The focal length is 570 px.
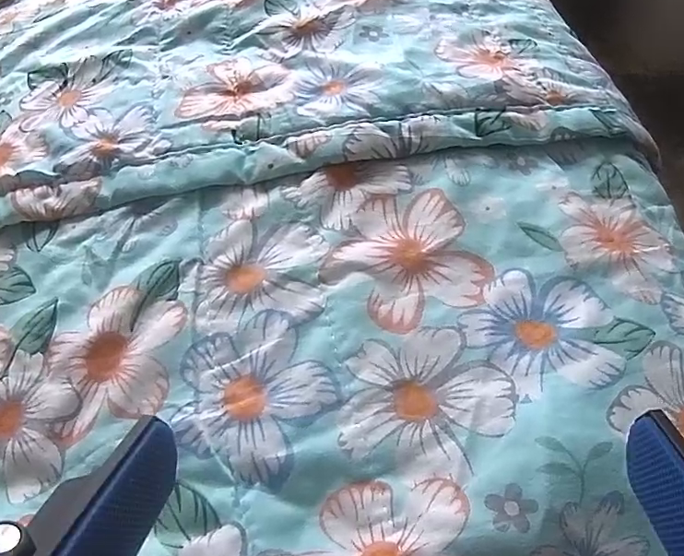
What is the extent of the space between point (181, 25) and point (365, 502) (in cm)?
33.0

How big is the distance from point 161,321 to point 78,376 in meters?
0.044

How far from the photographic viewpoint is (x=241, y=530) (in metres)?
0.182

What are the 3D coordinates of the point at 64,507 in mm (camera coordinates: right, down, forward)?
(-44, 36, 76)

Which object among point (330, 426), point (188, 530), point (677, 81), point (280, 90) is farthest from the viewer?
point (677, 81)

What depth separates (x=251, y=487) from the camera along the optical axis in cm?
19.4

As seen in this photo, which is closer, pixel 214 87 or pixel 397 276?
pixel 397 276

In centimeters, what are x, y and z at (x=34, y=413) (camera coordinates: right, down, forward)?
(-12.9, 5.6, 20.6)

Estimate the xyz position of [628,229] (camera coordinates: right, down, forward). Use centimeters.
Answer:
(14.4, -2.5, 26.0)

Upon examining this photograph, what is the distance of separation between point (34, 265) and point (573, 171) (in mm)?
284

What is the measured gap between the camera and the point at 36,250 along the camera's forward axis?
0.837 ft

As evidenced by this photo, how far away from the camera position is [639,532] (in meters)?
0.172

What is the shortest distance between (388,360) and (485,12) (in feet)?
0.912

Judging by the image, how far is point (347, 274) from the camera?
0.245 meters

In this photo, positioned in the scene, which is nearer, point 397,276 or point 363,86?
point 397,276

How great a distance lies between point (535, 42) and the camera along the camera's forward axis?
344mm

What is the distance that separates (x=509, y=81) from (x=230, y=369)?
22.2 cm

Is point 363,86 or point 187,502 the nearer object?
point 187,502

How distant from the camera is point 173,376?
21.7cm

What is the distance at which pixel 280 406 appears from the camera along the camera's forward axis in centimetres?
20.9

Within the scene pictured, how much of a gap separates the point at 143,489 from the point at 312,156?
0.692 feet

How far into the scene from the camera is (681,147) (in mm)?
1033

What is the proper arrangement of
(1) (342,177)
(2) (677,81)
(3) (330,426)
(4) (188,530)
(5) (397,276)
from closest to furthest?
(4) (188,530) → (3) (330,426) → (5) (397,276) → (1) (342,177) → (2) (677,81)
